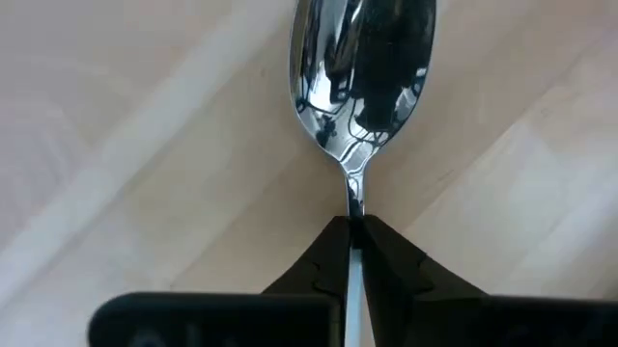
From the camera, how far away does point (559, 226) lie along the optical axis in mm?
131

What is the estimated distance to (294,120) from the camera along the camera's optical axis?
10.5cm

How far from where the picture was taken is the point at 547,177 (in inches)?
4.92

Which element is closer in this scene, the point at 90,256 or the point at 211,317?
the point at 211,317

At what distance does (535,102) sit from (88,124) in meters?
0.16

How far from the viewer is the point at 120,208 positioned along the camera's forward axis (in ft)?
0.34

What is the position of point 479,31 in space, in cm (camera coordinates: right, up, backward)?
(5.9, 5.1, -10.9)

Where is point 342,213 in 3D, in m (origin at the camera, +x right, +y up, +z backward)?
(0.011, -0.014, -0.114)

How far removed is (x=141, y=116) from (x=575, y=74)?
0.16m

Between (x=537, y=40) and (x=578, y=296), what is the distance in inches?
4.49

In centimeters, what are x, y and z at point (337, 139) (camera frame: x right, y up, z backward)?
(0.8, 1.2, -10.0)

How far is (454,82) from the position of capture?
4.37 inches

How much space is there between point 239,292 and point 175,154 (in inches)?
2.15

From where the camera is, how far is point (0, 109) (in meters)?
0.09

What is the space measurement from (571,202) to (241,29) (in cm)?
14.6

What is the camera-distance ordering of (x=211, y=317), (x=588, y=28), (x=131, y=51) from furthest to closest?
(x=588, y=28)
(x=131, y=51)
(x=211, y=317)

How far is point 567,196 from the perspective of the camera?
128 mm

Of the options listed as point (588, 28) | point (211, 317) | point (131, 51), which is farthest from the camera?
point (588, 28)

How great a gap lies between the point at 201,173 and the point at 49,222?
0.05m

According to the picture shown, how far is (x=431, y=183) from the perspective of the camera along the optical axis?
118mm

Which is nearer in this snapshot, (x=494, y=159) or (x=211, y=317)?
(x=211, y=317)

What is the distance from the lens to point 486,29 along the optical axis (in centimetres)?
10.9

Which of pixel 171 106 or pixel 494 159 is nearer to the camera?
pixel 171 106
